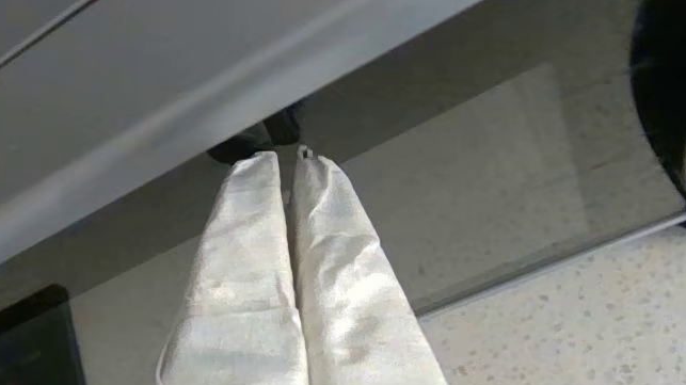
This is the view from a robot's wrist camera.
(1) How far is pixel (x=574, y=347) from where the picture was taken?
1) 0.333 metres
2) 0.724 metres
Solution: 1
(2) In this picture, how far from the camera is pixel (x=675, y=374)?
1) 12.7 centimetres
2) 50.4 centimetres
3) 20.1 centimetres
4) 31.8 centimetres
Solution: 4
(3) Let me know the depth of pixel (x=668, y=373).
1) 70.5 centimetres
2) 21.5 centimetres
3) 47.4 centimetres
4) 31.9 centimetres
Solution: 4
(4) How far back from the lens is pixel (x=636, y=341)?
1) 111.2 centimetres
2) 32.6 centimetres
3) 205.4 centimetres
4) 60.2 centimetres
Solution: 2
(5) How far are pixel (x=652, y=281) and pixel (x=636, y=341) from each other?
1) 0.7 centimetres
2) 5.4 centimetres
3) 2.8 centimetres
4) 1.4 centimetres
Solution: 3
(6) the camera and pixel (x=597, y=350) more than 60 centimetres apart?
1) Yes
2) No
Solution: 2
